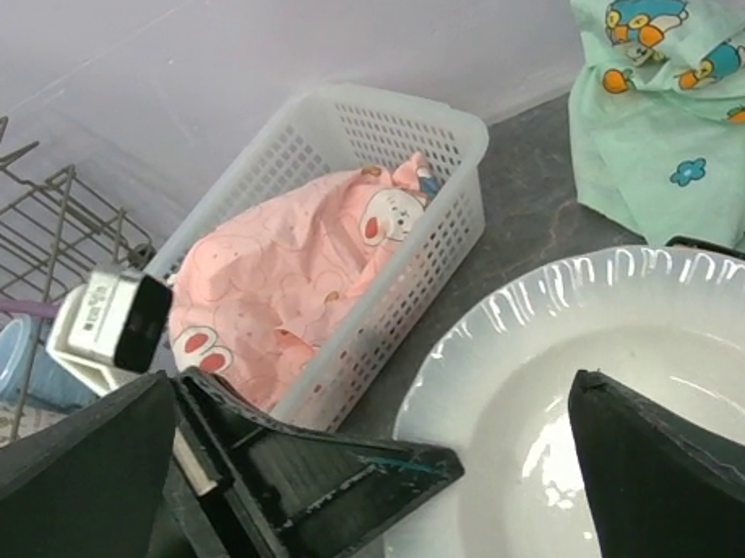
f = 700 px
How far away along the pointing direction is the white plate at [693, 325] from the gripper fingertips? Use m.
roughly 0.087 m

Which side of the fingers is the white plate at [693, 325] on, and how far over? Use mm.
126 mm right

